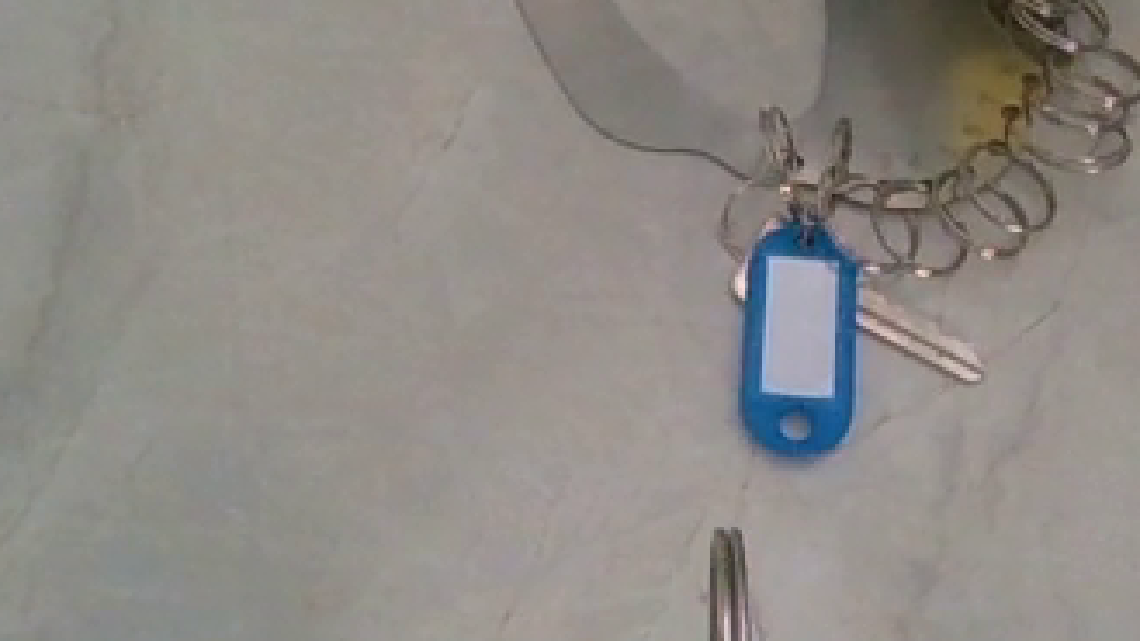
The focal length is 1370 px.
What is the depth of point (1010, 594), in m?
0.251
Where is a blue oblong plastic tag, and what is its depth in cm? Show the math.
Location: (802, 282)
Edge pixels: (747, 336), (854, 343)
Size in pixels = sqrt((854 - 747)^2 + (343 - 336)^2) = 107 px
Actual size: about 2.1 cm
Distance from the camera = focal length * actual size / size in pixels = 1370 * 2.1 / 107 = 26.9 cm
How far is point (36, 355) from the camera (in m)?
0.262
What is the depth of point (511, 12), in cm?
30.3
